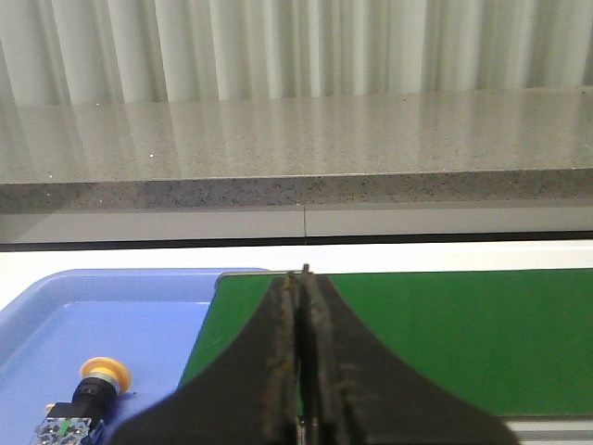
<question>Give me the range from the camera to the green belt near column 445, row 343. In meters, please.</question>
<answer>0.304 meters</answer>
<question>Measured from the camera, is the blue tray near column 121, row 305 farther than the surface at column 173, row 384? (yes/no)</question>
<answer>Yes</answer>
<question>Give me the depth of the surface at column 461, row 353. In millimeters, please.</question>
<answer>294 millimeters</answer>
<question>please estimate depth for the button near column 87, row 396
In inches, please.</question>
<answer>12.7 inches</answer>
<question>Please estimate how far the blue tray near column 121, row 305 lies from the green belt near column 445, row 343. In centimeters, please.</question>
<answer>32.8 centimeters</answer>
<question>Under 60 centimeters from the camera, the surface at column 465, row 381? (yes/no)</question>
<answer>Yes</answer>
